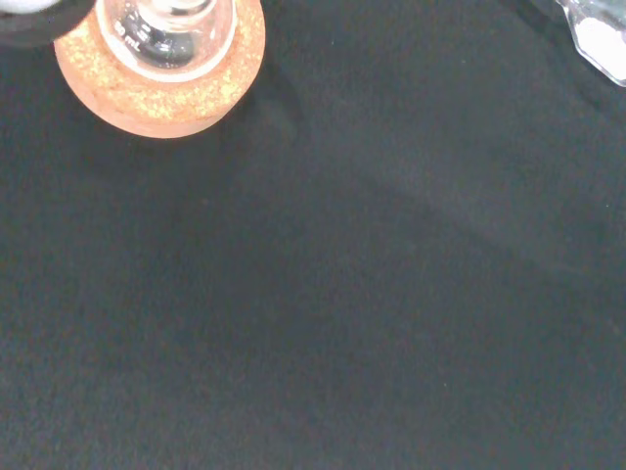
**Compute the norm of the vector from pixel (454, 94) to pixel (149, 352).
1) 194 mm
2) 307 mm**
1

**Compute the norm of the vector from pixel (234, 315) to pixel (451, 308).
1) 53 mm
2) 111 mm**
2

**Compute the norm of the vector from pixel (438, 16) to pixel (189, 111).
1) 151 mm
2) 242 mm
3) 95 mm
4) 386 mm**
1

**Can you tell how far pixel (189, 111) is from the camera?
1) 412 mm
2) 1384 mm
3) 755 mm
4) 225 mm**
4

**distance from camera to pixel (451, 308)?
1) 536 mm
2) 299 mm
3) 961 mm**
2

**Of pixel (438, 16) and pixel (149, 352), which one is farther from the camera?
1) pixel (149, 352)
2) pixel (438, 16)**
2

**Which is nearer to us in this shot, pixel (234, 315) or pixel (454, 94)?
1) pixel (234, 315)
2) pixel (454, 94)**
1

**Depth reading at pixel (410, 263)?
1) 122 mm
2) 291 mm
3) 189 mm**
2

